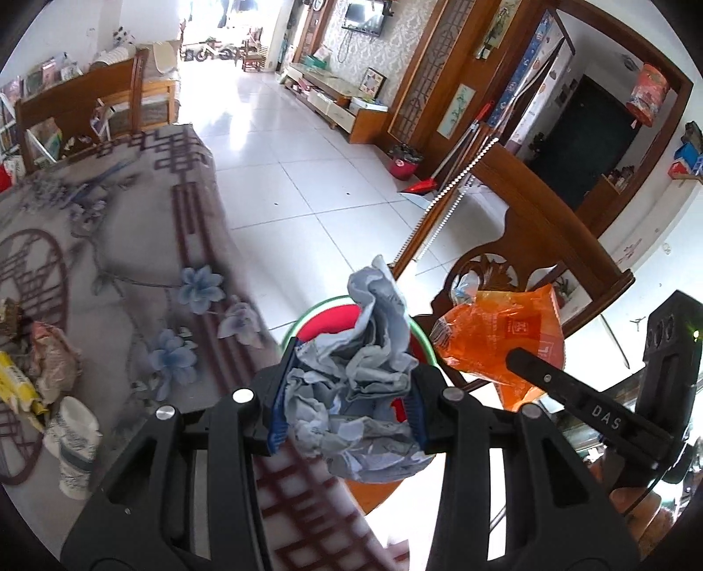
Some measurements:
Work out how far the spot at (402, 193) is from the camera's viewpoint. Report lengths in meters. -> 1.97
Of the spot at (462, 97) and the spot at (465, 342), which is a longer way from the camera? -> spot at (462, 97)
Between the spot at (495, 170) and the spot at (325, 179), how far is it in meters? -> 1.53
Depth ordering question: the spot at (373, 237) in front of the spot at (495, 170) relative to the camera? True or false? -> false
distance the spot at (373, 237) and the spot at (402, 193)
Report lengths in meters. -> 0.62
From the viewpoint of this shot, is the spot at (258, 229) under 2.3 m away? True or false? -> true
how about the spot at (325, 179), is it farther than 1.2 m from the camera
True or false? -> true
How far apart are the spot at (462, 97) and the spot at (465, 342) in real space, point to point in meters? -> 2.15
